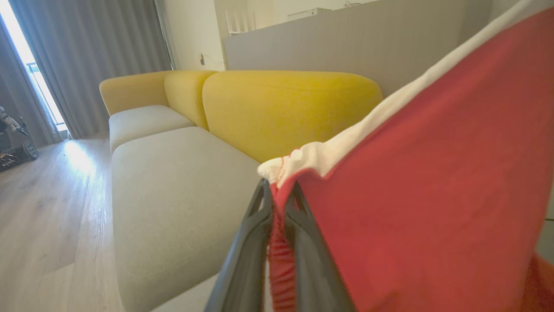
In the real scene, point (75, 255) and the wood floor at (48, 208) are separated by 0.67 m, point to point.
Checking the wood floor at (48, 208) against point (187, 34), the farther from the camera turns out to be point (187, 34).
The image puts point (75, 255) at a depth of 0.96 m.
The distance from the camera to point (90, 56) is 2.53 m.
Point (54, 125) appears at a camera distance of 2.54 m.
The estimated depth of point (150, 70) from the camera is 2.95 m.
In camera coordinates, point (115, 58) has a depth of 2.69 m.
